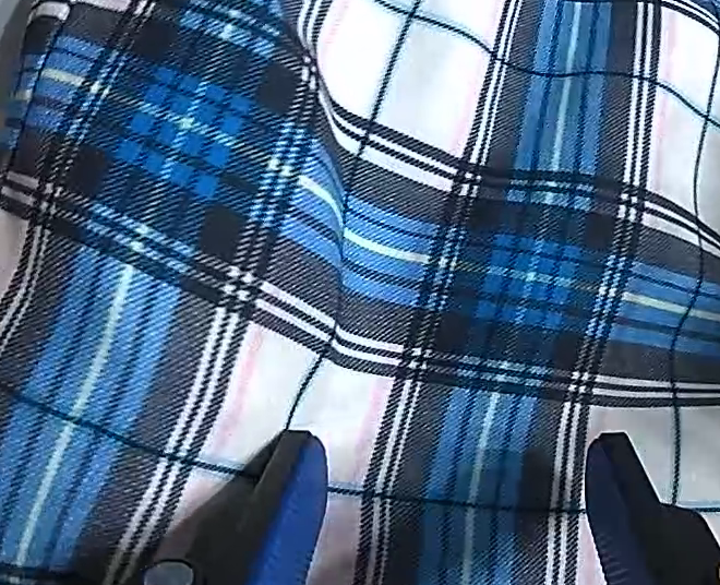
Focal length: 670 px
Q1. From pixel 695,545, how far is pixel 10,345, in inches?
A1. ~4.1 inches

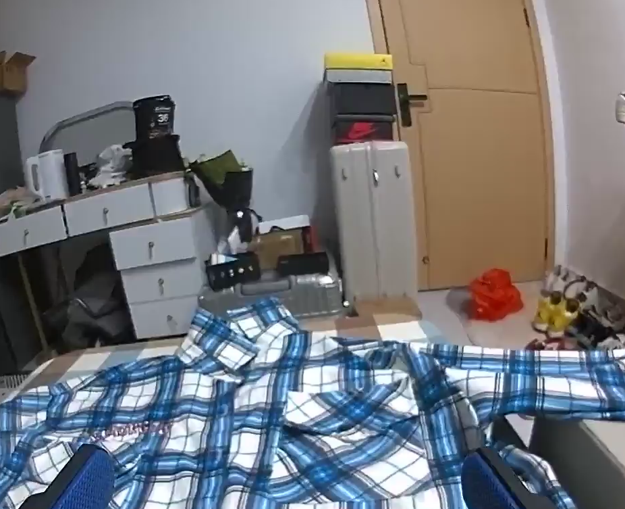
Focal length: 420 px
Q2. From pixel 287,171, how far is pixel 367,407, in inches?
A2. ~60.4 inches

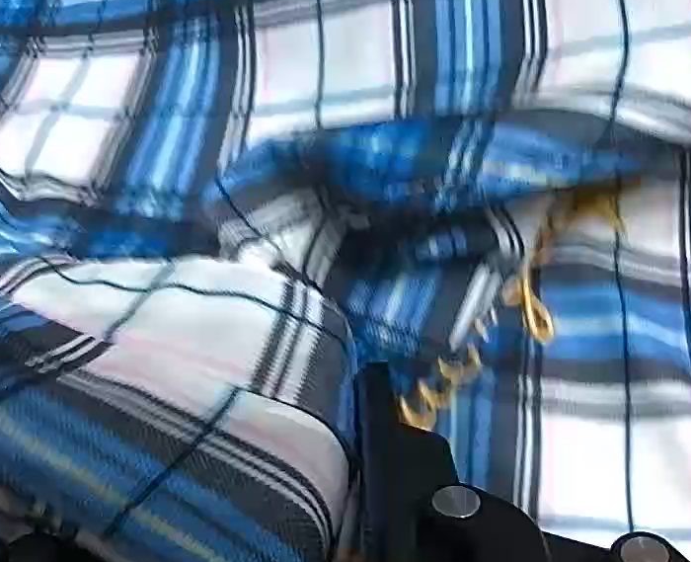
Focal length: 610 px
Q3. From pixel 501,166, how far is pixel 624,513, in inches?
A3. ~3.6 inches

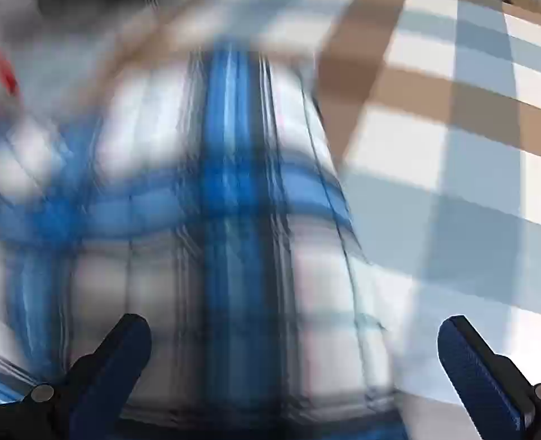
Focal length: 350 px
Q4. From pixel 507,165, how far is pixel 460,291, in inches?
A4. ~4.0 inches

